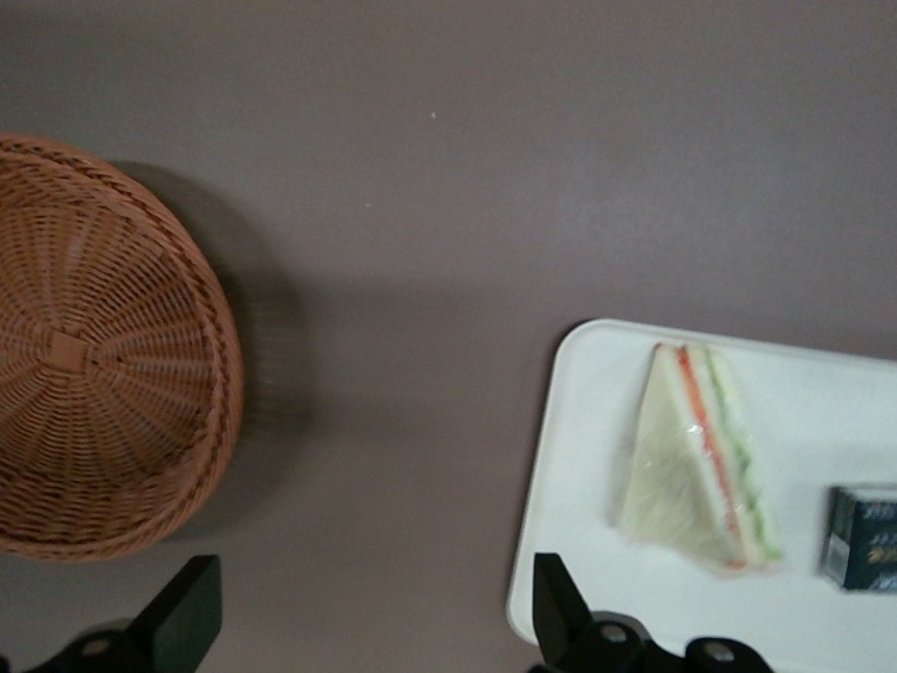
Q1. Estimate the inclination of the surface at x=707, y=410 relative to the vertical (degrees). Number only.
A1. 79

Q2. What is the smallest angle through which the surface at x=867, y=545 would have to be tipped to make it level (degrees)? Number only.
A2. 4

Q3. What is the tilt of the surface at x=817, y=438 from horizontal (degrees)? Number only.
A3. 0

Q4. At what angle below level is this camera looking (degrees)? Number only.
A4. 81

